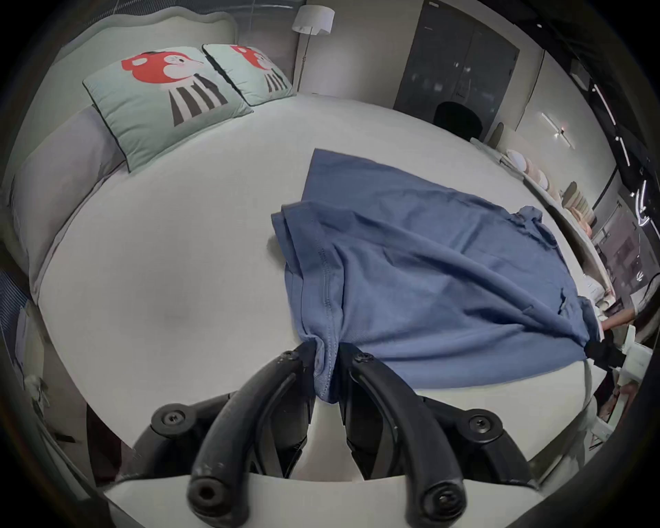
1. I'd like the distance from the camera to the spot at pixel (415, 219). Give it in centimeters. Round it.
21 cm
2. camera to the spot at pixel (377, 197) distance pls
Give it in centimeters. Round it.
23 cm
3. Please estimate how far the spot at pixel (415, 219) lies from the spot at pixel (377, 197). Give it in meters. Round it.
0.05 m
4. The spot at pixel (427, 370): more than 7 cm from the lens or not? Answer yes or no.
Yes
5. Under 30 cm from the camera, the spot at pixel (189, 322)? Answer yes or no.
Yes
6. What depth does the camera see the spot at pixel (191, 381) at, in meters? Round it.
0.10 m
